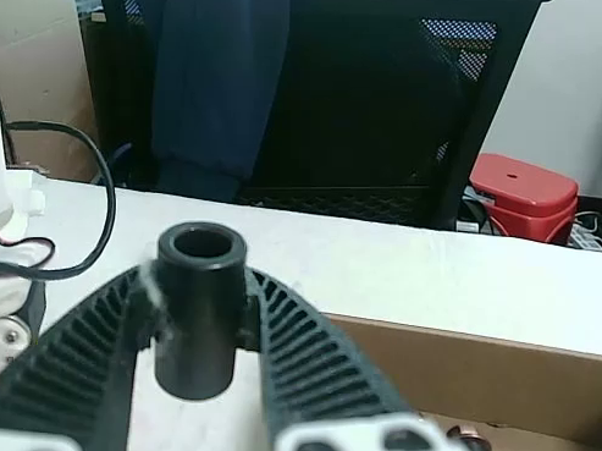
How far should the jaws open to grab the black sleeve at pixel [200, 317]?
about 20 mm

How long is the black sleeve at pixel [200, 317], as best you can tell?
about 41 mm

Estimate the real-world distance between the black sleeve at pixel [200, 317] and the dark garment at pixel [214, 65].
about 519 mm

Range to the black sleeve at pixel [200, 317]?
about 119 mm

